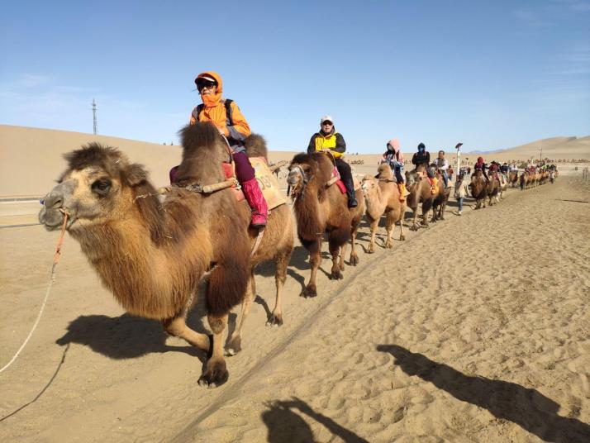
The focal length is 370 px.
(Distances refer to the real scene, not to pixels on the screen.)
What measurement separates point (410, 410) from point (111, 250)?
298cm

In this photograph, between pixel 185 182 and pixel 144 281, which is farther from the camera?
pixel 185 182

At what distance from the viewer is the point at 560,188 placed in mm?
33000

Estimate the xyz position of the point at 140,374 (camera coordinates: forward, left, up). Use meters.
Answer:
(4.44, 1.84, -1.82)

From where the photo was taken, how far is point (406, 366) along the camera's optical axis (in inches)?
167

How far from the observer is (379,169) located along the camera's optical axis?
11.6 m

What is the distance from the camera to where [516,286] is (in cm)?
687

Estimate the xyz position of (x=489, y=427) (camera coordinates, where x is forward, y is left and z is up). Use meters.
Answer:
(3.22, -1.68, -1.78)

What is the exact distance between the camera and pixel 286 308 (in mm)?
6625

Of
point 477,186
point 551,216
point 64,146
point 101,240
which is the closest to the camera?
point 101,240

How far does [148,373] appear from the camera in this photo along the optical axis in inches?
176

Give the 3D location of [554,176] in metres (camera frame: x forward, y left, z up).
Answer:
(47.09, -32.68, 5.68)

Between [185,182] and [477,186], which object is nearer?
[185,182]

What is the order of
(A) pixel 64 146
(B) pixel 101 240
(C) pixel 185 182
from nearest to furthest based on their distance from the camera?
(B) pixel 101 240 → (C) pixel 185 182 → (A) pixel 64 146

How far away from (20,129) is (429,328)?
59684 millimetres

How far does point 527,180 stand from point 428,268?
36.1 m

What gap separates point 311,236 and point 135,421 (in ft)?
13.0

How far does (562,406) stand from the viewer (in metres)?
3.46

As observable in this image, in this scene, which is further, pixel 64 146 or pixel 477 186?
pixel 64 146

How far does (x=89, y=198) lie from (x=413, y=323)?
4537 mm

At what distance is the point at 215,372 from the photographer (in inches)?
167

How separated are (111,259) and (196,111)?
247cm

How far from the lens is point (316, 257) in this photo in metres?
7.21
